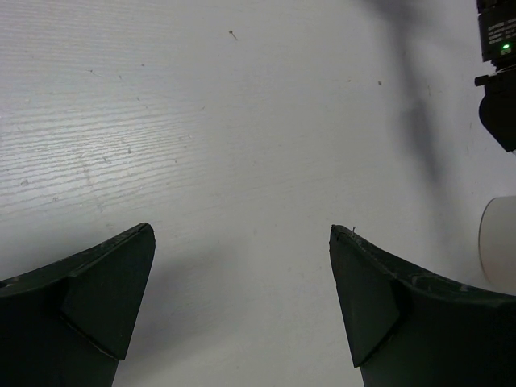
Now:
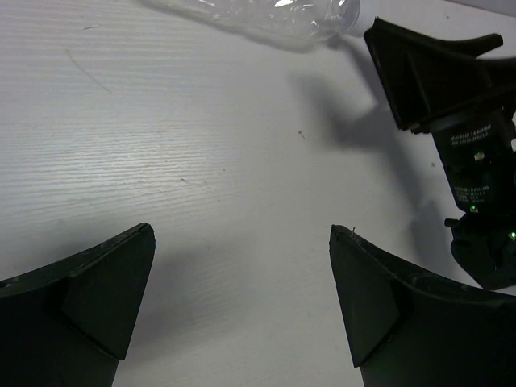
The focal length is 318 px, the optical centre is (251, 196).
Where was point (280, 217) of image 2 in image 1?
[213, 123]
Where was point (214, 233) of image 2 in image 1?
[134, 135]
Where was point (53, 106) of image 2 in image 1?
out of view
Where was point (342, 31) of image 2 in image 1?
out of view
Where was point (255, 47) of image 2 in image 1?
out of view
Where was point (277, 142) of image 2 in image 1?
[204, 39]
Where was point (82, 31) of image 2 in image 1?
out of view
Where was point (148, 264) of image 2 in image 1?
on the gripper
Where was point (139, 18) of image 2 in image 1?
out of view
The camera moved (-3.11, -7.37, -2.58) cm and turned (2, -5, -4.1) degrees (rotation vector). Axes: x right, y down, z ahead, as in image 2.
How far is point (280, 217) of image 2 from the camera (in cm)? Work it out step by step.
Match in image 1: (213, 123)
Lens distortion: small
Without the rotation = (213, 123) rotated by (-2, 5, 4.1) degrees = (246, 133)
Shift in y = 133 - 217 = -84 px
Pixels from centre = 133 - 196 = -63 px
Depth = (focal length * move down - pixels from centre * move ahead) / shift = (318 * (-7.37) - (-63) * (-2.58)) / (-84) = (-2343.66 - 162.54) / (-84) = -2506.2 / (-84) = 29.8 cm
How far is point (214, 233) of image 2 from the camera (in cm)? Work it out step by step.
Match in image 1: (134, 135)
Lens distortion: small
Without the rotation = (134, 135) rotated by (-2, 5, 4.1) degrees = (169, 141)
Shift in y = 141 - 233 = -92 px
Pixels from centre = 141 - 196 = -55 px
Depth = (focal length * move down - pixels from centre * move ahead) / shift = (318 * (-7.37) - (-55) * (-2.58)) / (-92) = (-2343.66 - 141.9) / (-92) = -2485.56 / (-92) = 27.0 cm
